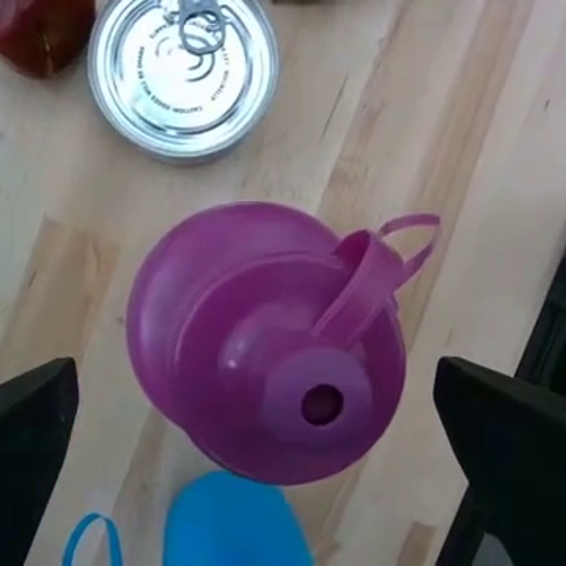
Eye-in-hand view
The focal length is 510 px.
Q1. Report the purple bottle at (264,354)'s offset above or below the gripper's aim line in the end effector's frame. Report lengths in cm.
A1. 1.7 centimetres up.

